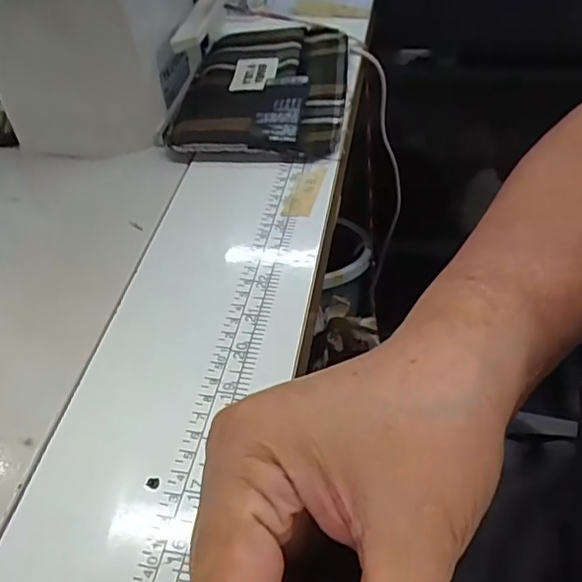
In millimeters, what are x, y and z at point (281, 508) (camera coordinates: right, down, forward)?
(-2, 54, 142)

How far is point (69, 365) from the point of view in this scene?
29.7cm

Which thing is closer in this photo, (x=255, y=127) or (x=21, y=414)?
(x=21, y=414)

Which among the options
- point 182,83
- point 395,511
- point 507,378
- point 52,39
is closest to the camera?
point 395,511

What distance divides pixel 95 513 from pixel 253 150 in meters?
0.26

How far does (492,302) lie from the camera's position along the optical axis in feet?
0.62

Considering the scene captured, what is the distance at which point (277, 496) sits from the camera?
5.56 inches

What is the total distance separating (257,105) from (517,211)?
246 mm

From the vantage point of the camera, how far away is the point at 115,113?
16.41 inches

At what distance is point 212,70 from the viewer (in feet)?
1.60

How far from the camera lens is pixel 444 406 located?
0.504 ft

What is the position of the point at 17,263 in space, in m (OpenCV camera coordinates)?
(-0.171, -0.017, 0.361)

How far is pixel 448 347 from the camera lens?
0.552 ft

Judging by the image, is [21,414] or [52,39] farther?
[52,39]

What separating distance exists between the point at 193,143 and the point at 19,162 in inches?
5.34

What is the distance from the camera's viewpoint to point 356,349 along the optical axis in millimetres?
517

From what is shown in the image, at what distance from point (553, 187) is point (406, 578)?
7.32 inches

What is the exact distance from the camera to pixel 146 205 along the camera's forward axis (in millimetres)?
388

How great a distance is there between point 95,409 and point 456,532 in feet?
0.62

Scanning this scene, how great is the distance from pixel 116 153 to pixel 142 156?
0.02m

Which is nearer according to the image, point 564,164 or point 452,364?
point 452,364

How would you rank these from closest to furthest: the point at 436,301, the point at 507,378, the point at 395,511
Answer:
the point at 395,511 → the point at 507,378 → the point at 436,301

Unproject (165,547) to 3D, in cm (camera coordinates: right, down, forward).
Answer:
(-5.0, 10.2, 23.0)
